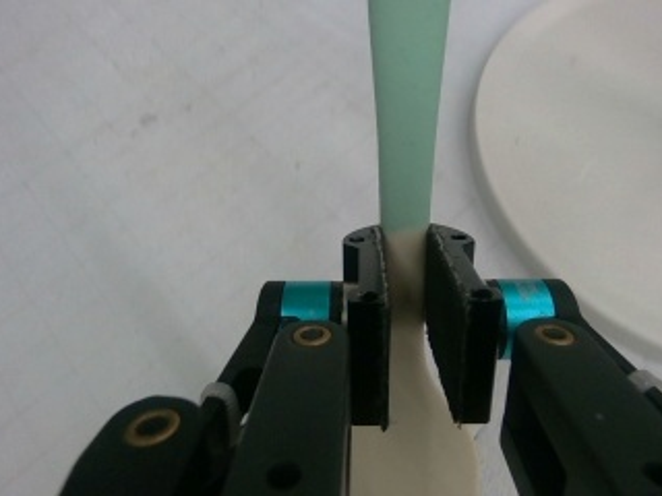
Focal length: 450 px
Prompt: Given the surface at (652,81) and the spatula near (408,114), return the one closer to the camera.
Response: It looks like the spatula near (408,114) is nearer.

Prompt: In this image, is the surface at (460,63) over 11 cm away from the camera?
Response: Yes.

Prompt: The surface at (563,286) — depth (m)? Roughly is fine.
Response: Around 0.08 m.

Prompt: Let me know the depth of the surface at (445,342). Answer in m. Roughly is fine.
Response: The depth is 0.09 m.

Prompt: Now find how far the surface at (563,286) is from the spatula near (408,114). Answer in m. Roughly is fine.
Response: It comes to 0.04 m.

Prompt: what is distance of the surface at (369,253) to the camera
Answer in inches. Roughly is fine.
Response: It's roughly 4 in from the lens.

